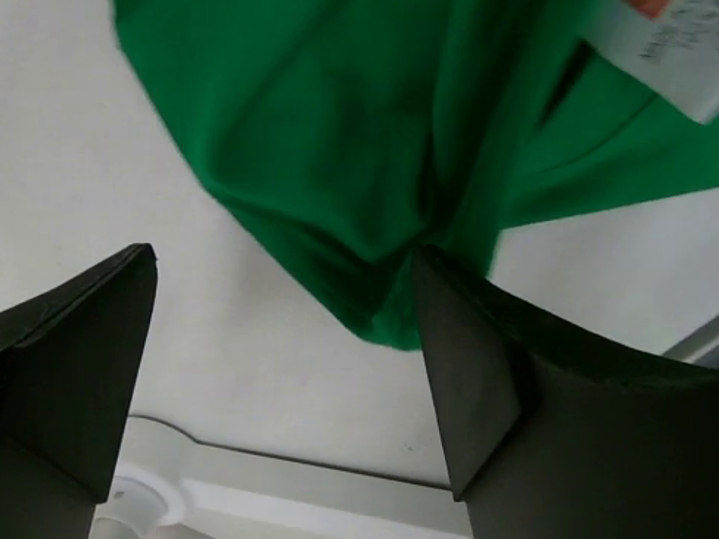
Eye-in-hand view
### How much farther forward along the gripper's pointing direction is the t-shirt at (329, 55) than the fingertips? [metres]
I'd say 0.038 m.

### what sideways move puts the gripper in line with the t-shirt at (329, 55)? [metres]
Approximately 0.013 m right.

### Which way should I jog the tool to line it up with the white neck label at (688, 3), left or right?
Easy: right.

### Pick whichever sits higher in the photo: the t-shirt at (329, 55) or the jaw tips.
The t-shirt at (329, 55) is higher in the photo.

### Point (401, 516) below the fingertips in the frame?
Yes.

